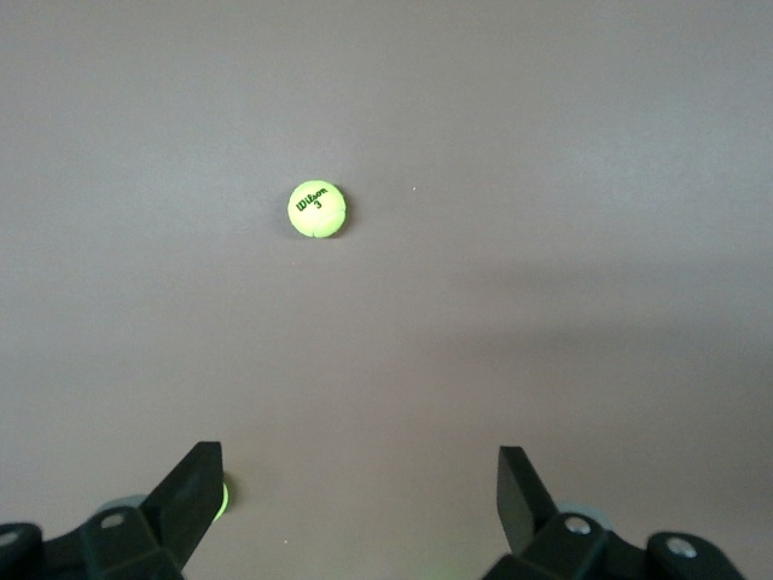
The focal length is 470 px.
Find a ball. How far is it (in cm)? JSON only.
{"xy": [318, 206], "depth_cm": 54.1}
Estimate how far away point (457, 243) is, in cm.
60.8
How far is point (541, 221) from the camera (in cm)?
60.3
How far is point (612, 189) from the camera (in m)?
0.60
